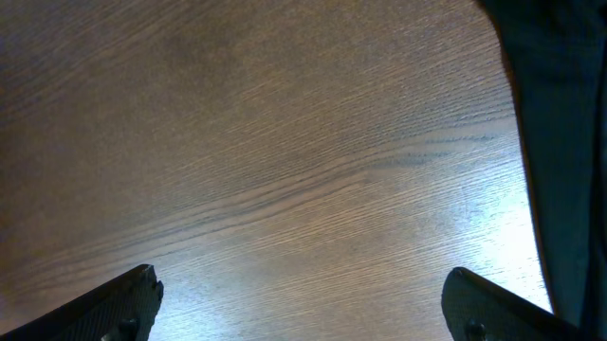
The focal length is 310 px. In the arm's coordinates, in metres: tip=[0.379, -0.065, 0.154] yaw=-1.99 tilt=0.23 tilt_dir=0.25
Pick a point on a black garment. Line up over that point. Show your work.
Black garment: pixel (553, 32)
Where the gripper would land: (331, 163)
Offset right in the image ≈ 0.142 m
Offset up in the image ≈ 0.095 m
Image right, in the arm's axes = (cos(yaw), sin(yaw)) = (cos(-1.99), sin(-1.99)) = (-0.407, -0.913)
Image up, in the arm's axes = (-sin(yaw), cos(yaw)) = (0.913, -0.407)
Move = offset right * image right + offset up * image up = 0.142 * (-0.407, -0.913) + 0.095 * (0.913, -0.407) = (0.029, -0.168) m
New position = tip + move = (0.379, -0.065) + (0.029, -0.168) = (0.408, -0.233) m
Length of the move = sqrt(0.029^2 + (-0.168)^2) = 0.170 m
Lined up already (within 0.02 m)? 0.170 >= 0.02, so no
